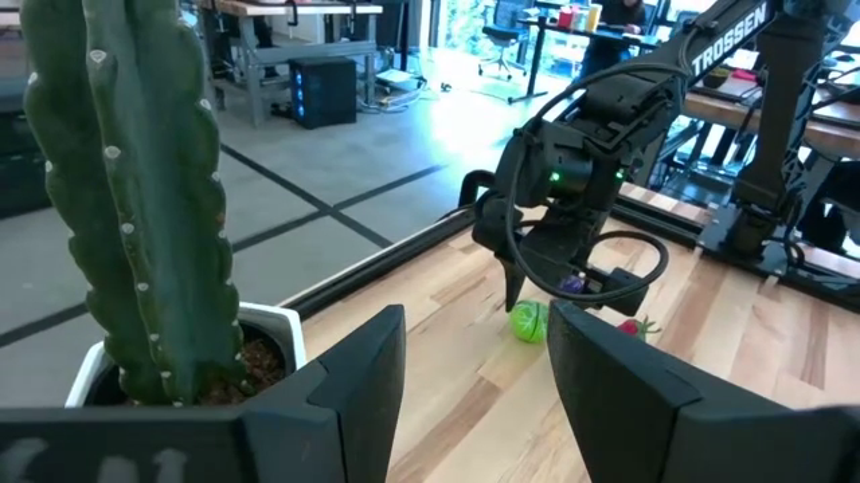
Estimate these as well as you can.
- vertical aim offset for the ribbed cactus located at column 117, row 106, gripper frame: up by 5.0 centimetres
- the ribbed cactus located at column 117, row 106 L-R distance from jaws: left by 12.7 centimetres
- jaw tips to the ribbed cactus located at column 117, row 106 forward along the approach axis: 6.9 centimetres
